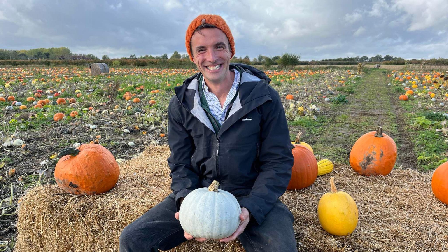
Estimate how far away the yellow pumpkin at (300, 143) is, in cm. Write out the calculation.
Endpoints: (299, 131), (312, 153)
Real size ≈ 29.6 cm
Apparent size = sqrt((312 - 299)^2 + (153 - 131)^2) = 26 px
Focal length ≈ 270 px
Distance from the camera = focal length * real size / apparent size = 270 * 29.6 / 26 = 307.4 cm
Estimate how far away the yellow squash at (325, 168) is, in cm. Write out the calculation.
Endpoints: (324, 159), (324, 174)
Real size ≈ 19.6 cm
Apparent size = 174 - 159 = 15 px
Distance from the camera = focal length * real size / apparent size = 270 * 19.6 / 15 = 352.8 cm
